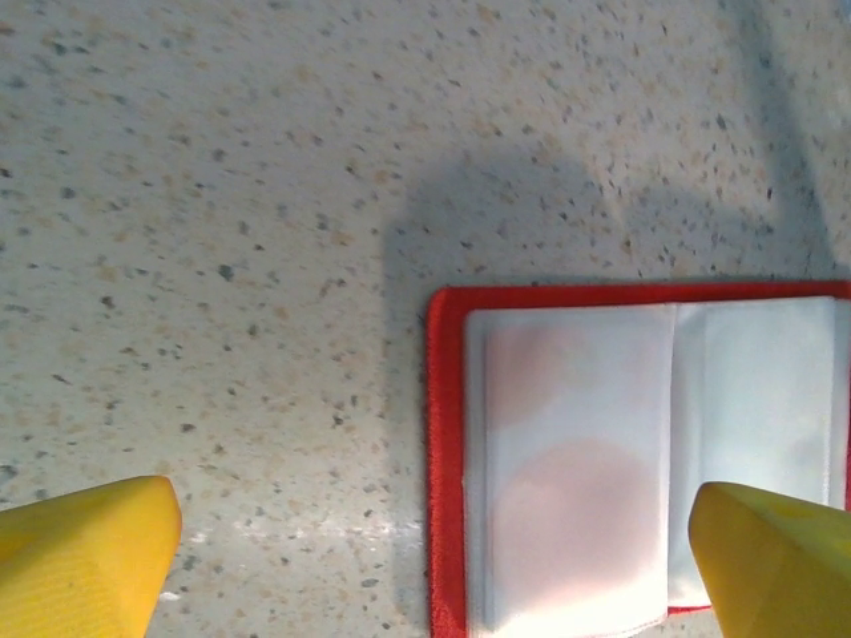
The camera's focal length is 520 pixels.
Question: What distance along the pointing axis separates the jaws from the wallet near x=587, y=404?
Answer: It's 0.053 meters.

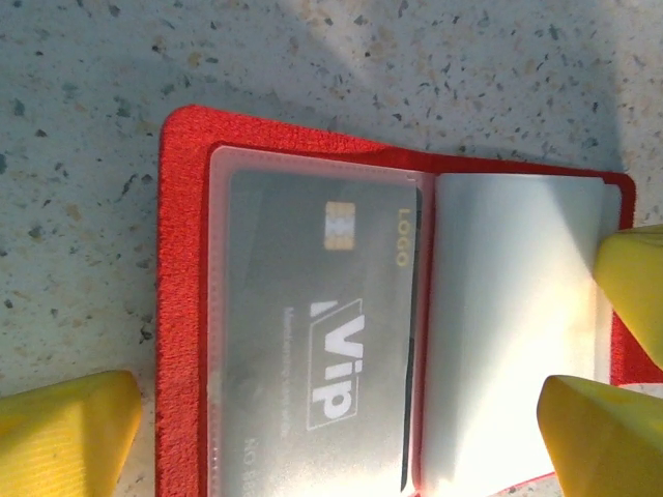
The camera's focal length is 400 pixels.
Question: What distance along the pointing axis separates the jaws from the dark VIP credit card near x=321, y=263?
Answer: It's 0.016 meters.

